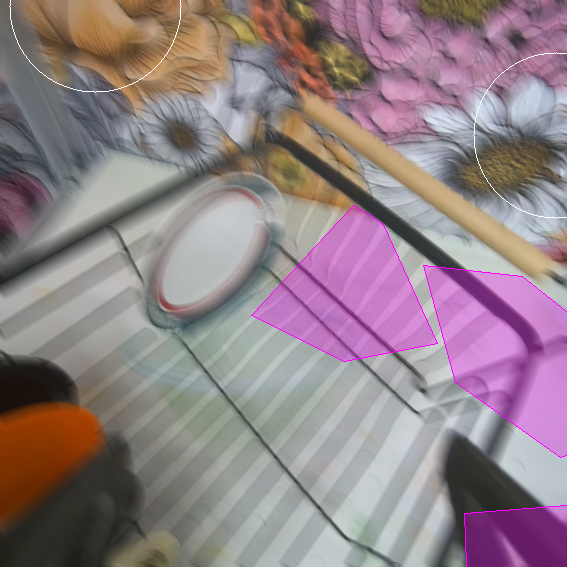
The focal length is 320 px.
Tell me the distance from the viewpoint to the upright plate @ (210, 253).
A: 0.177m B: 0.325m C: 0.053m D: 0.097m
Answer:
B
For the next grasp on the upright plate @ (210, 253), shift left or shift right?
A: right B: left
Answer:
B
